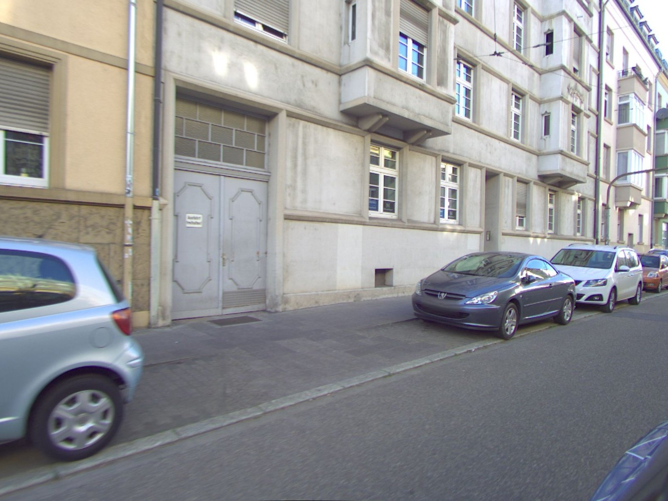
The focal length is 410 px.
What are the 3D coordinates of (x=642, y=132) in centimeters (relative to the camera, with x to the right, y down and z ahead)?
(1842, -682, 2613)

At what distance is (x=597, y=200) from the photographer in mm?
23215

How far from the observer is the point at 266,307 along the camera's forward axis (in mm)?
8605

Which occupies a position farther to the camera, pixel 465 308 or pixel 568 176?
pixel 568 176

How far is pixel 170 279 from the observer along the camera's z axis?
680 cm

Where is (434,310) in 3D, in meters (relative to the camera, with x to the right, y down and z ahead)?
(1.75, 1.01, 7.42)

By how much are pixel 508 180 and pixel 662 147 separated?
26.3 meters

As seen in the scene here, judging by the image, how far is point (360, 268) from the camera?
10208 mm

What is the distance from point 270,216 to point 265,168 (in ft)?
3.18

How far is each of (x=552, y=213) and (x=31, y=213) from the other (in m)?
20.2

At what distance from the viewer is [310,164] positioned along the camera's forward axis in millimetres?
8994

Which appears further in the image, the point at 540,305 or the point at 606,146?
the point at 606,146

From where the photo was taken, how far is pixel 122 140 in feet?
20.6

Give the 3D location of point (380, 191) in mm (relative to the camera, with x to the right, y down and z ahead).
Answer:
(1202, -1482, 10943)

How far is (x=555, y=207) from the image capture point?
19621mm

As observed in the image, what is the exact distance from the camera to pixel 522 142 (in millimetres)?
16368

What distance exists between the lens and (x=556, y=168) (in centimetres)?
1737

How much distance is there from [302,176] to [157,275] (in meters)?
3.72

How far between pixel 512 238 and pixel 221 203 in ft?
39.7

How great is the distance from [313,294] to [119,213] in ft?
14.2

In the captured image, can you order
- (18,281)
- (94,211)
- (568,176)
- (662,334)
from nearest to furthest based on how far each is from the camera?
(18,281), (94,211), (662,334), (568,176)

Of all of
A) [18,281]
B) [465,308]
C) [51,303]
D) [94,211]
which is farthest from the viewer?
[465,308]

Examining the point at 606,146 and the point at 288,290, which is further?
the point at 606,146
